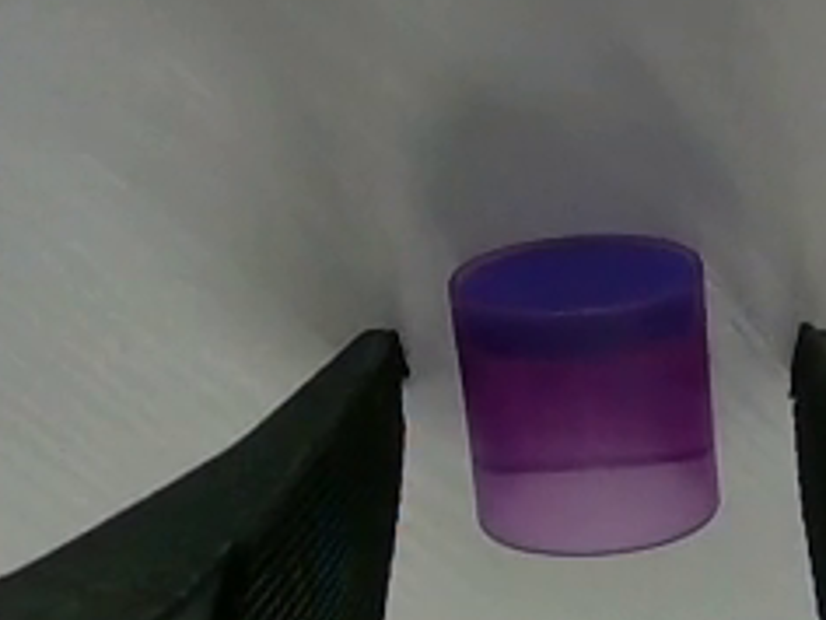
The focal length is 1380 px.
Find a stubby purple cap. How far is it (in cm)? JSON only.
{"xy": [589, 390], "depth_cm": 13.7}
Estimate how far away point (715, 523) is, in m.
0.165
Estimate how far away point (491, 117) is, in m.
0.139
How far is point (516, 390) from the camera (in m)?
0.138
